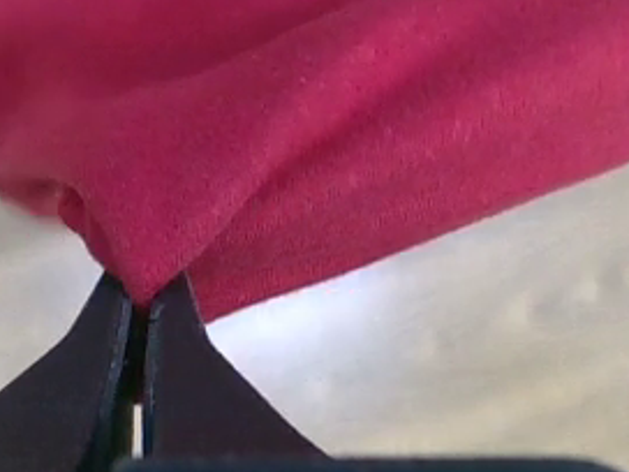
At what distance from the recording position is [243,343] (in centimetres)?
32.3

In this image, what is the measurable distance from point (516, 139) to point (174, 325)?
0.310 ft

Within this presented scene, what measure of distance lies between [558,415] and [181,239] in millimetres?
298

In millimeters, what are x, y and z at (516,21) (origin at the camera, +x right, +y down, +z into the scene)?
(39, -42, 181)

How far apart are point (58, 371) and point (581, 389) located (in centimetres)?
33.7

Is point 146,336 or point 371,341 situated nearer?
point 146,336

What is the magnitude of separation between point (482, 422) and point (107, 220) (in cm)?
27.6

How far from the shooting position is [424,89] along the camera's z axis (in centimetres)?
16.9

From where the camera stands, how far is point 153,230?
0.432 feet

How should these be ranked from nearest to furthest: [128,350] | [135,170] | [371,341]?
[128,350] < [135,170] < [371,341]

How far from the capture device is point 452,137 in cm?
17.1

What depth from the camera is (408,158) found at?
0.17 meters

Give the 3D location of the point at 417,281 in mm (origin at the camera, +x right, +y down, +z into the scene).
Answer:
(38, 16, 353)

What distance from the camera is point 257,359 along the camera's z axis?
1.074ft

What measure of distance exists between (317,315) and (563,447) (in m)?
0.13

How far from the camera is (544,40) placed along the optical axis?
0.18 m

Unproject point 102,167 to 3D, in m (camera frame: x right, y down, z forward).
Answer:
(-0.034, -0.011, 0.143)

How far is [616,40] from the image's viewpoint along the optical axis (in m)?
0.19

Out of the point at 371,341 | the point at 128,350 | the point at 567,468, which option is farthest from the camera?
the point at 371,341

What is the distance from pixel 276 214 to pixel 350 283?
0.19 m

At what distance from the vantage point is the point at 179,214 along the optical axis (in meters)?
0.14

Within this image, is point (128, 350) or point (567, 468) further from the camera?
point (128, 350)
